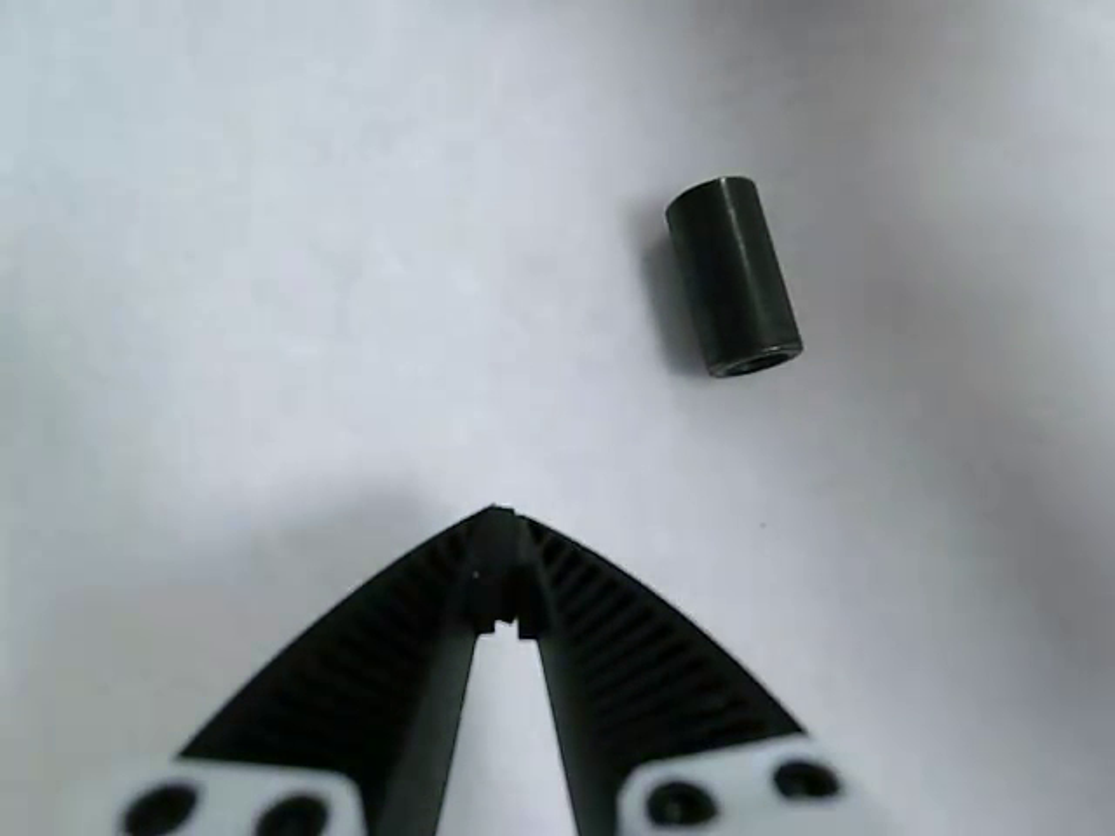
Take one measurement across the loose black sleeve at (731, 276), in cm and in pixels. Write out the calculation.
Real span ≈ 1.8 cm
Edge pixels: (684, 290), (778, 263)
Span in pixels = sqrt((778 - 684)^2 + (290 - 263)^2) = 98 px
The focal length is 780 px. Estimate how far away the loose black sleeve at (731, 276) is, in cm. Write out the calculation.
Distance = focal length * real span / span in pixels = 780 * 1.8 / 98 = 14.3 cm
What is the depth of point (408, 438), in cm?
15.7
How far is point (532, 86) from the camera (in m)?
0.170
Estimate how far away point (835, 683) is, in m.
0.144
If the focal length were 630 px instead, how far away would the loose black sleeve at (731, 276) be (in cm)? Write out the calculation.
Distance = focal length * real span / span in pixels = 630 * 1.8 / 98 = 11.6 cm
